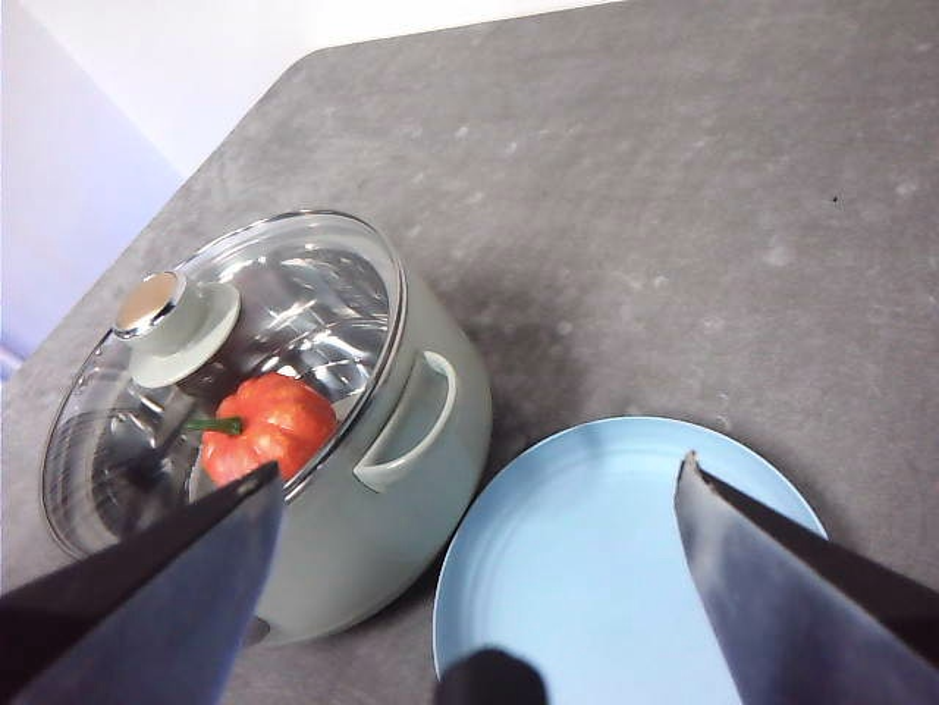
- Where should a robot be, right or left of the orange pumpkin, to push it away from the side edge of the picture it's nearest?
- left
- Nudging the orange pumpkin so it sits further from the image's vertical centre line means moving it which way, left or right?
- left
